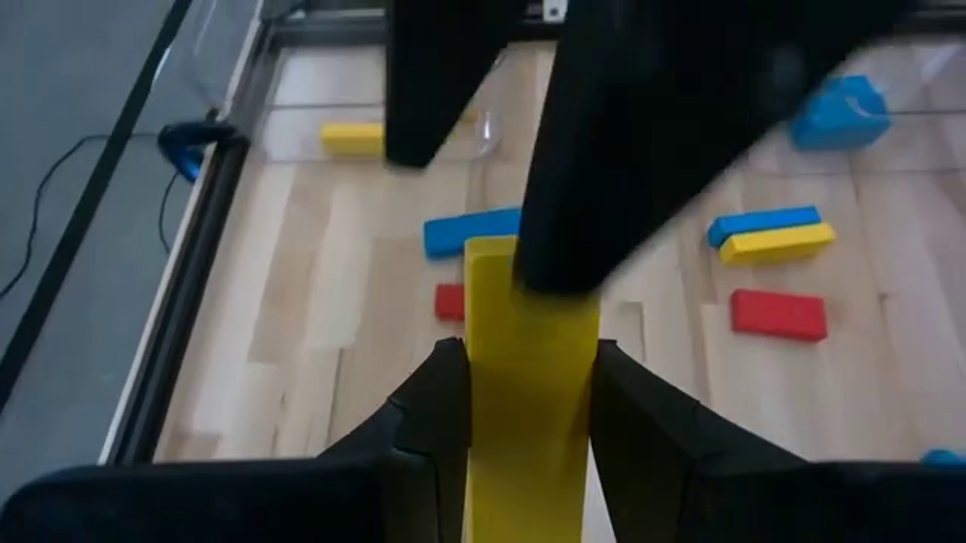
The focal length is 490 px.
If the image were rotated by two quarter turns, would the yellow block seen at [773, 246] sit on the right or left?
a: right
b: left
b
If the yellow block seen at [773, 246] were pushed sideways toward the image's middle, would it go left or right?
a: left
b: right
a
